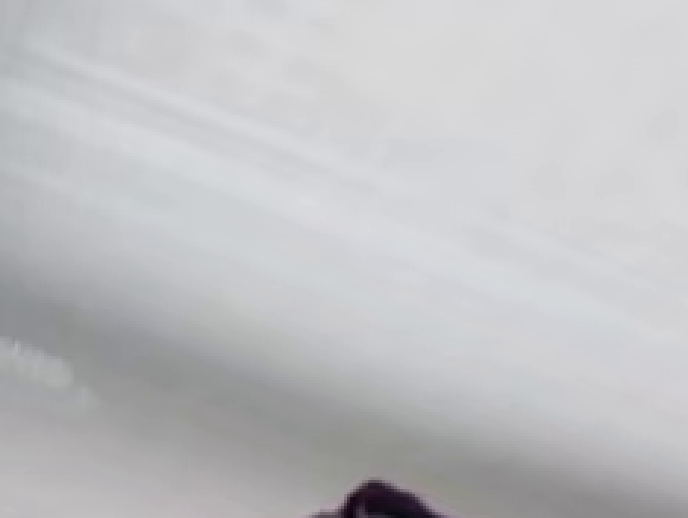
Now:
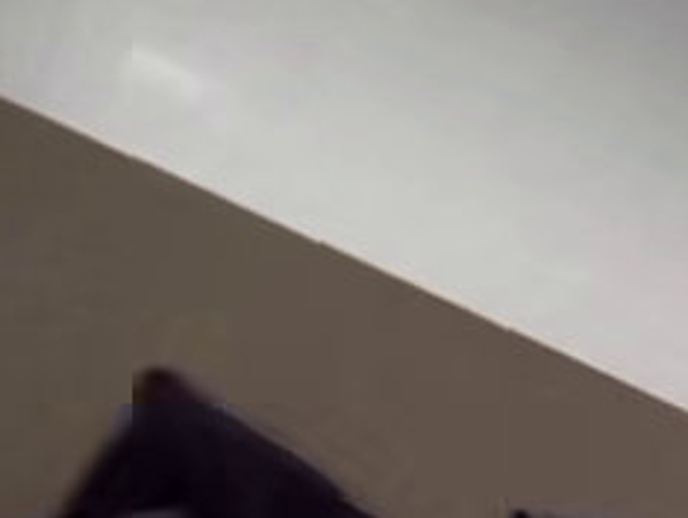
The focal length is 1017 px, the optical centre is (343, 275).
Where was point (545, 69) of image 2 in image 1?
[199, 437]
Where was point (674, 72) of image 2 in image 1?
[273, 429]
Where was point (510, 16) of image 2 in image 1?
[170, 412]
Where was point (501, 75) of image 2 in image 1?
[174, 444]
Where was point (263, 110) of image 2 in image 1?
[43, 476]
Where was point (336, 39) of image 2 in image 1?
[76, 434]
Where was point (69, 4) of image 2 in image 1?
out of view
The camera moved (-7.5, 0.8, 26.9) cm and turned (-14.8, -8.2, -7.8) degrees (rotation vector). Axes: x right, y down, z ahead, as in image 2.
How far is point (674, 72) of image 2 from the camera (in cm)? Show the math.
Same point in image 1: (273, 429)
Lens distortion: too large to triangulate
Depth by eye ≈ 35.1 cm
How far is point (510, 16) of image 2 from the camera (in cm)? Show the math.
Same point in image 1: (170, 412)
Lens distortion: too large to triangulate
Depth by eye ≈ 34.7 cm
